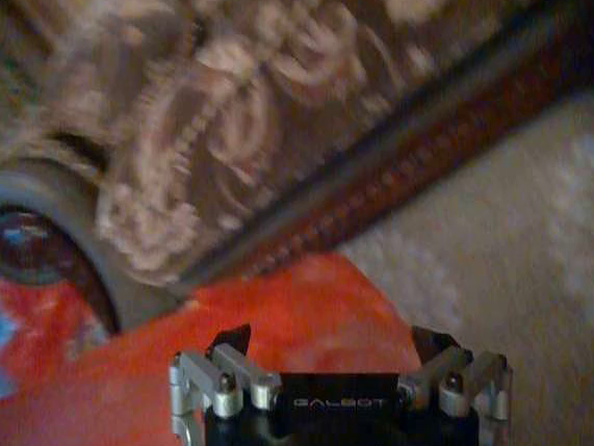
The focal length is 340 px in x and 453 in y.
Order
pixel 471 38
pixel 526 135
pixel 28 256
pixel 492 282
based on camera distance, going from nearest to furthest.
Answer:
pixel 471 38 < pixel 492 282 < pixel 526 135 < pixel 28 256

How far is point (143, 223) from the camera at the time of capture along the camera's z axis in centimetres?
66.8

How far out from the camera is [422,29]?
47.6 centimetres

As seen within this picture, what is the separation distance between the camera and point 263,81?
0.539 metres

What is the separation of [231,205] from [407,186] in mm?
360

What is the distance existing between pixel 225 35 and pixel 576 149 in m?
0.659

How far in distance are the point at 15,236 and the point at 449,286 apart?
0.937 m

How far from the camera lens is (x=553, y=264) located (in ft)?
1.754

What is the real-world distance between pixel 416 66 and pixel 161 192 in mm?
473

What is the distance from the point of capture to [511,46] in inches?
22.54

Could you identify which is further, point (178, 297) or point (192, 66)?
point (178, 297)

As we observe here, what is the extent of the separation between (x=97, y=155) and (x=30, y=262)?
0.251 metres

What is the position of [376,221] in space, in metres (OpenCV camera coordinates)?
(0.200, -0.002, 0.848)

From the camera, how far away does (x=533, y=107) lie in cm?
61.3

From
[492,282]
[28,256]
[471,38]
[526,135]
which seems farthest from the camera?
[28,256]

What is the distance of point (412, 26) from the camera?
477 millimetres

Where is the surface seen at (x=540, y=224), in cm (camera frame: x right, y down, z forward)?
(43.6, 0.2, 58.3)

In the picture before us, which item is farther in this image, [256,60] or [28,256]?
[28,256]

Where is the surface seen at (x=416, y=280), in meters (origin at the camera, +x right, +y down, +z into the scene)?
(0.248, 0.089, 0.689)

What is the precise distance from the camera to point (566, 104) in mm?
657

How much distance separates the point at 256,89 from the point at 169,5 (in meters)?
0.452

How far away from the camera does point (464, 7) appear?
0.459 m

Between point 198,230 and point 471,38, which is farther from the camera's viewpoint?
point 198,230
